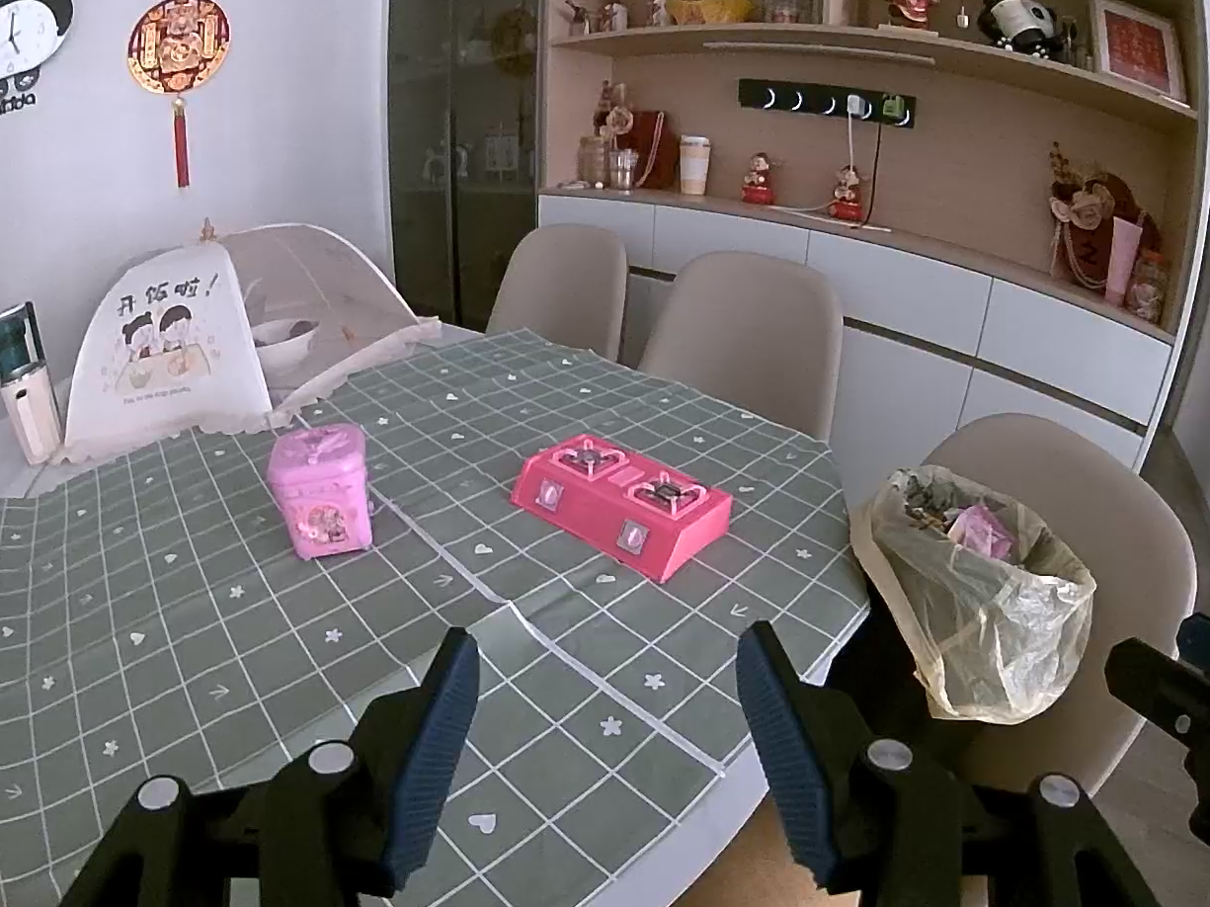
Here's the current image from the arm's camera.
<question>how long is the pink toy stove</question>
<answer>~18.1 cm</answer>
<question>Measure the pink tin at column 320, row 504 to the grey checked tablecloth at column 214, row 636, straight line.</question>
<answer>~13.8 cm</answer>
